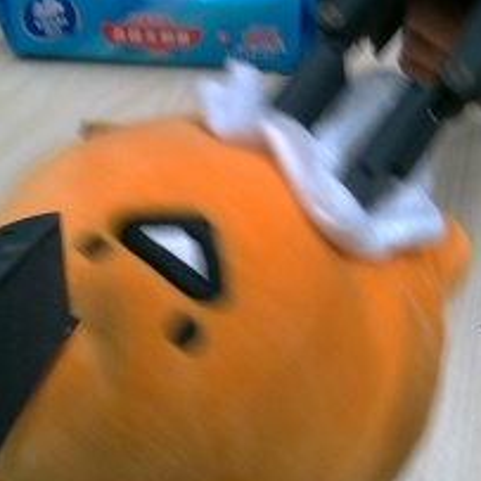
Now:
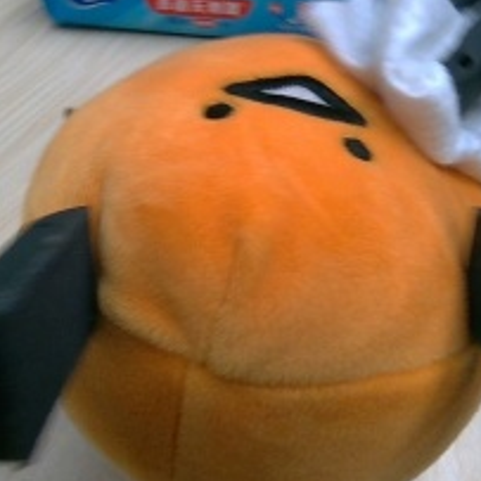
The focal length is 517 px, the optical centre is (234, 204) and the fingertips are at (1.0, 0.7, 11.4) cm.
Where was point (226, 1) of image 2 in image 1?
[177, 32]
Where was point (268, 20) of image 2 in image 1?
[217, 48]
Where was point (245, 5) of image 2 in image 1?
[194, 36]
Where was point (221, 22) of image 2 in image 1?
[173, 51]
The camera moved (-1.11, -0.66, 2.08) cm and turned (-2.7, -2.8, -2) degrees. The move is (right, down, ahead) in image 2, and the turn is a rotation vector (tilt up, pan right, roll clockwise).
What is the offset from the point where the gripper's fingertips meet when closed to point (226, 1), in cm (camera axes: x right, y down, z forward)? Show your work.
Match in image 1: (177, 32)
Lens distortion: small
Corrected for the turn = (177, 32) rotated by (2.7, 2.8, 2) degrees = (208, 4)
Disparity in x = 208 - 226 = -18 px
Pixels from centre = 208 - 234 = -26 px
Depth = (focal length * move right - pixels from centre * move ahead) / disparity = (517 * (-1.11) - (-26) * 2.08) / (-18) = (-573.87 - (-54.08)) / (-18) = -519.79 / (-18) = 28.9 cm
Right of the camera = (x - centre x) * depth / focal length = (226 - 234) * 28.9 / 517 = -0.4 cm
Down from the camera = (y - centre y) * depth / focal length = (1 - 204) * 28.9 / 517 = -11.3 cm
From the fingertips = (right, down, depth) - fingertips = (-0.4, -11.3, 28.9) - (1.0, 0.7, 11.4) = (-1.4, -12.0, 17.5) cm
Between the fingers? no
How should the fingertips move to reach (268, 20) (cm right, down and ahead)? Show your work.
Match in image 1: (217, 48)
Lens distortion: small
Corrected for the turn = (217, 48) rotated by (2.7, 2.8, 2) degrees = (248, 21)
Disparity in x = 248 - 268 = -20 px
Pixels from centre = 248 - 234 = 14 px
Depth = (focal length * move right - pixels from centre * move ahead) / disparity = (517 * (-1.11) - 14 * 2.08) / (-20) = (-573.87 - 29.12) / (-20) = -602.99 / (-20) = 30.1 cm
Right of the camera = (x - centre x) * depth / focal length = (268 - 234) * 30.1 / 517 = 2.0 cm
Down from the camera = (y - centre y) * depth / focal length = (20 - 204) * 30.1 / 517 = -10.7 cm
From the fingertips = (right, down, depth) - fingertips = (2.0, -10.7, 30.1) - (1.0, 0.7, 11.4) = (1.0, -11.4, 18.7) cm
Between the fingers? no
